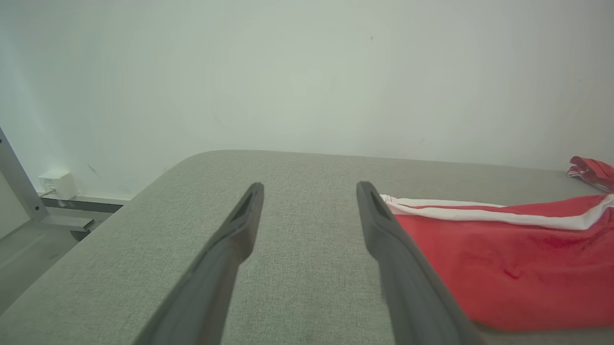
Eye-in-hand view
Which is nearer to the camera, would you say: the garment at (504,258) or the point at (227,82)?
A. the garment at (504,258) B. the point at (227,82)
A. the garment at (504,258)
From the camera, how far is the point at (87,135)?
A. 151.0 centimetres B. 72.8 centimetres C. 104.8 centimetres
B. 72.8 centimetres
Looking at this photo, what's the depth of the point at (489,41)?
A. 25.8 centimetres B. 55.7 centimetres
B. 55.7 centimetres
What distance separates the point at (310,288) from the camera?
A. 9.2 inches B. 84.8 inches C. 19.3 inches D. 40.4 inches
A. 9.2 inches
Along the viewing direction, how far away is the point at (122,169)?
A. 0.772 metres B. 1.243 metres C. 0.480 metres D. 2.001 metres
A. 0.772 metres
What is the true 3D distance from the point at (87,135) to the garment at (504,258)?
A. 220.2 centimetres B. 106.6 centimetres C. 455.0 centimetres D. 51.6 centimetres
B. 106.6 centimetres
